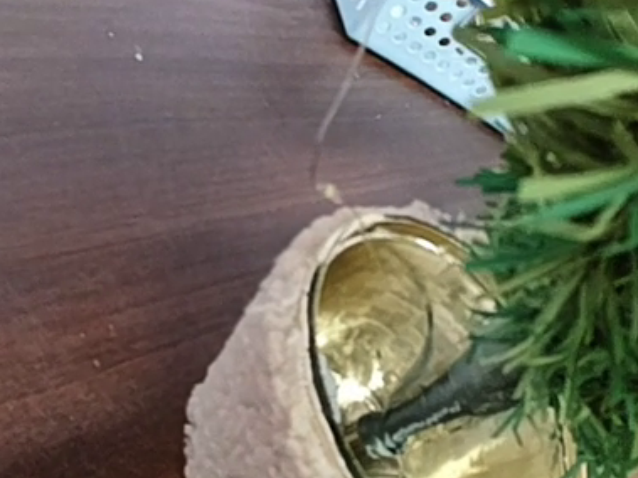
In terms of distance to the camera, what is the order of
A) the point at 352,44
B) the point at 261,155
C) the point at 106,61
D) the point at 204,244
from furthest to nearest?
the point at 352,44 > the point at 261,155 > the point at 106,61 > the point at 204,244

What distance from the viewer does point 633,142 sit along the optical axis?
71 millimetres

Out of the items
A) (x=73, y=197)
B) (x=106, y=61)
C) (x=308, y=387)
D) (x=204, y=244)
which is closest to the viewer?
(x=308, y=387)

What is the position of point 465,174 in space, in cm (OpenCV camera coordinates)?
(9.7, -4.3, 36.6)

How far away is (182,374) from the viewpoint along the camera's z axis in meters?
0.159

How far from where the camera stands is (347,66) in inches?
13.68

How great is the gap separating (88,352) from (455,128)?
0.325 meters

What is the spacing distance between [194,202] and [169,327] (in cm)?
5.4

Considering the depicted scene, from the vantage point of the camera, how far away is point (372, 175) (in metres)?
0.287

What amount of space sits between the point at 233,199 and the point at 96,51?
3.39 inches

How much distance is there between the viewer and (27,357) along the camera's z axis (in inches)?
5.19

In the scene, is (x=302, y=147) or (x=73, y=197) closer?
(x=73, y=197)

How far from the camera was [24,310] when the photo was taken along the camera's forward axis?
5.44 inches

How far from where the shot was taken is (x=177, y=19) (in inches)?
10.32

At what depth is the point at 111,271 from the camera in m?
0.163

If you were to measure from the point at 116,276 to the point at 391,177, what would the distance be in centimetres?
17.4

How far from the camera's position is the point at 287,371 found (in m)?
0.113

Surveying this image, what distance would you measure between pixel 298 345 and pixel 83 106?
0.134m

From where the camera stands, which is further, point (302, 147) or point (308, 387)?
point (302, 147)

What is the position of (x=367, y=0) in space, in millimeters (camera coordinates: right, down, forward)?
(32, -160, 357)

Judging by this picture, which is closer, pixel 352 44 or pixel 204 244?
pixel 204 244

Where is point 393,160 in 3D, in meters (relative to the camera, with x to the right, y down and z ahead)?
(0.041, -0.044, 0.312)

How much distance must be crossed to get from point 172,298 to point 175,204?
0.126ft
